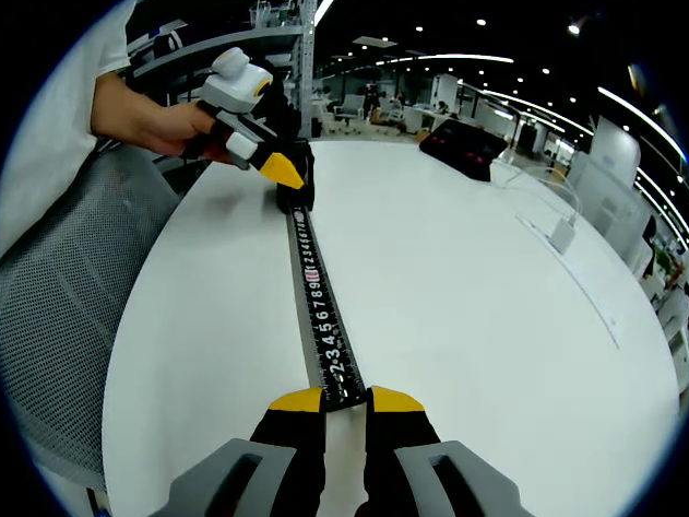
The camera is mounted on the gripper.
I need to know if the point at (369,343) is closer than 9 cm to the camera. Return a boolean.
false
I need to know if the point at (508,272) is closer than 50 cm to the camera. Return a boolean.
true
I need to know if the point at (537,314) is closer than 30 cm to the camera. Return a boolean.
true
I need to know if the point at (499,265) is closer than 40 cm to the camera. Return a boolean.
true
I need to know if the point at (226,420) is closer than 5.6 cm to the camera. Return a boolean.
false
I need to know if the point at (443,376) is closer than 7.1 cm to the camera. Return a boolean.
false
